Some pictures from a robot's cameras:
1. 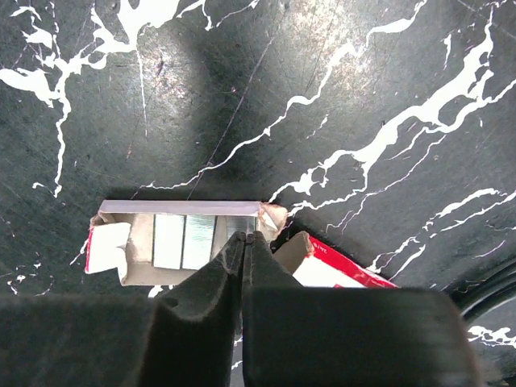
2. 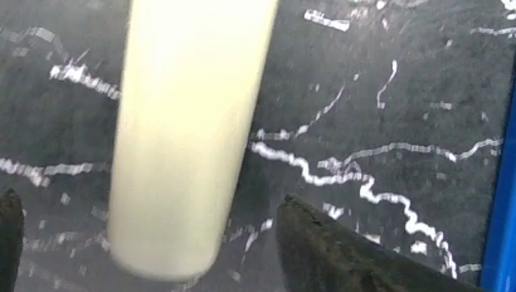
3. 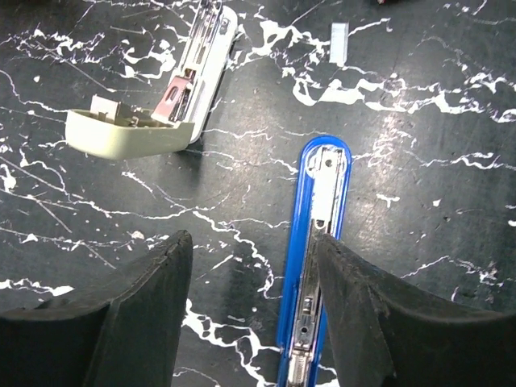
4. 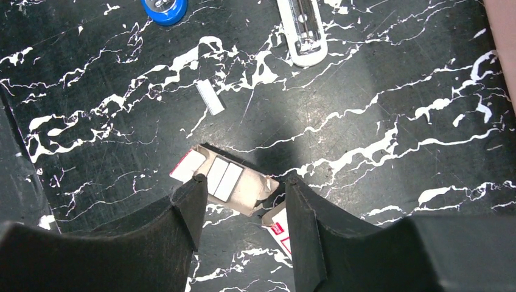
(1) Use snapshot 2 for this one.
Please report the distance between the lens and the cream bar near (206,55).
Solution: 4.1in, roughly.
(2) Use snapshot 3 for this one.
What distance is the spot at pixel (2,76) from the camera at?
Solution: Roughly 10.7in.
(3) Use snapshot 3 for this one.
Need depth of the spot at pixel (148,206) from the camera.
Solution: I'd say 10.2in.
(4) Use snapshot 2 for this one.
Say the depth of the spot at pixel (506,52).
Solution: About 6.4in.
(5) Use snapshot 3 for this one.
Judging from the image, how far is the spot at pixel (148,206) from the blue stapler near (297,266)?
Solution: The distance is about 4.6in.
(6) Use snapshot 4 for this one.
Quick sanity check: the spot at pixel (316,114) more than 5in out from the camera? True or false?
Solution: True
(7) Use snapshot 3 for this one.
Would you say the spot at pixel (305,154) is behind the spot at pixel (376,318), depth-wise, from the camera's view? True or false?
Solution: True
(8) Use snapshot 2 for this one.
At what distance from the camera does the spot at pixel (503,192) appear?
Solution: Roughly 6.8in from the viewpoint.
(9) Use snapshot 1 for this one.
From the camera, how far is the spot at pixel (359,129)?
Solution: The camera is 5.5in from the spot at pixel (359,129).
